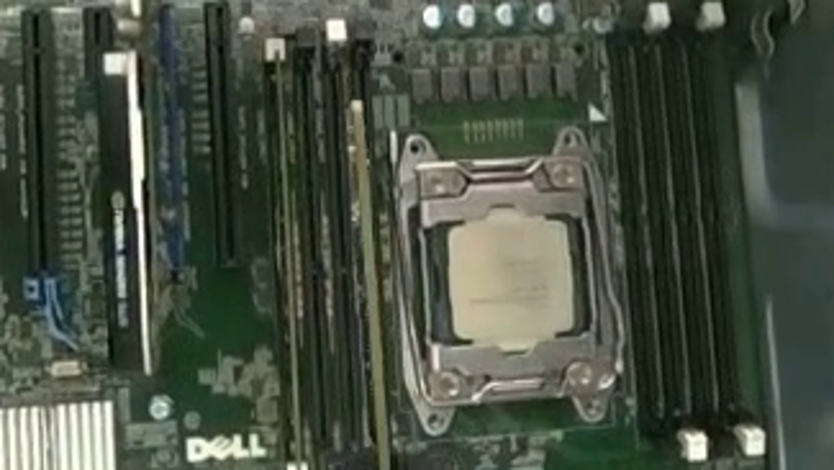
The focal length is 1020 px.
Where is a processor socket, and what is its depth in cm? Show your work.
Pixel: (509, 309)
Endpoints: (496, 161), (516, 399)
Size in pixels = sqrt((516 - 496)^2 + (399 - 161)^2) = 239 px
Real size ≈ 8.2 cm
Depth = focal length * real size / size in pixels = 1020 * 8.2 / 239 = 35.0 cm
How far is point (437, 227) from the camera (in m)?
0.354
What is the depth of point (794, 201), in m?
0.346
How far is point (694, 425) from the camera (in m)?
0.350
